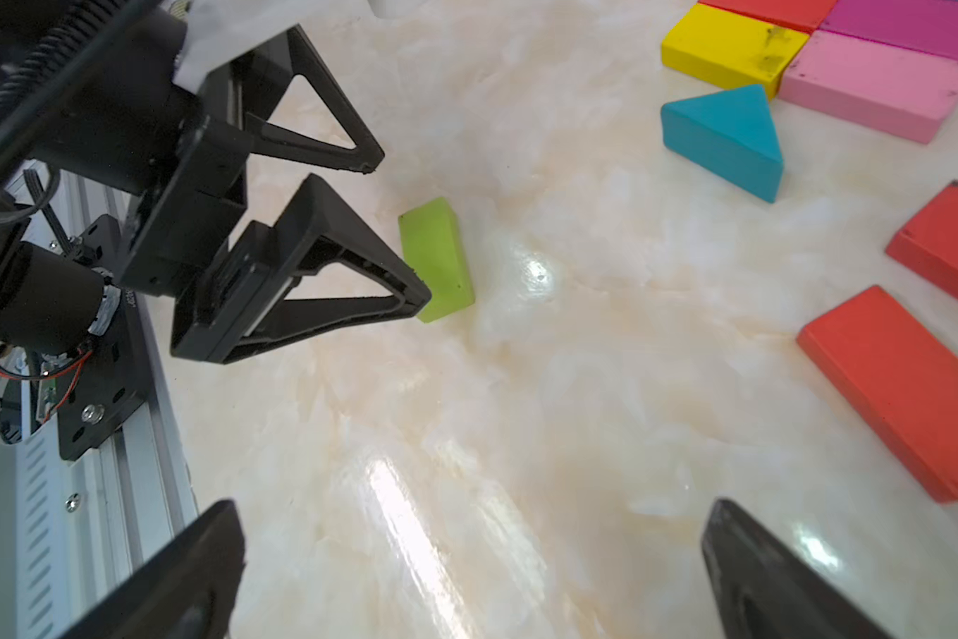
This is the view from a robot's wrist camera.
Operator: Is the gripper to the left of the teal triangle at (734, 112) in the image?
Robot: yep
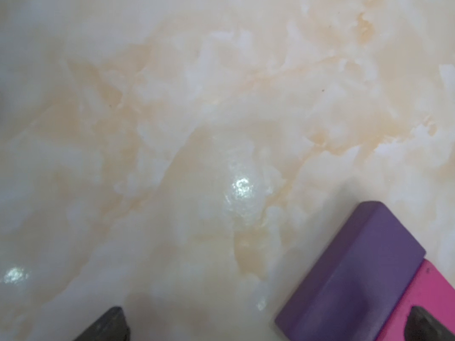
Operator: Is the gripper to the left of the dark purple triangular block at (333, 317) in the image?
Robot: yep
